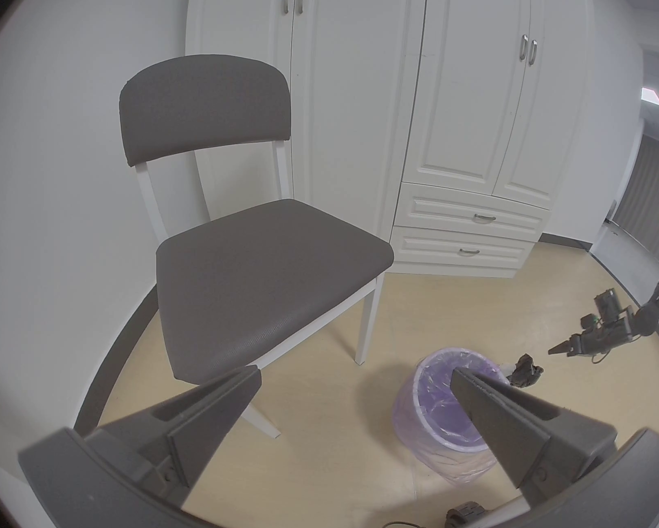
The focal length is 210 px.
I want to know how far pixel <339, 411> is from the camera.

About 52.0 centimeters.

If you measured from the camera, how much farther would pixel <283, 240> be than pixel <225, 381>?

About 31.4 centimeters.

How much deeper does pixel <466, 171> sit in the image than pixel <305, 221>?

About 20.1 centimeters.

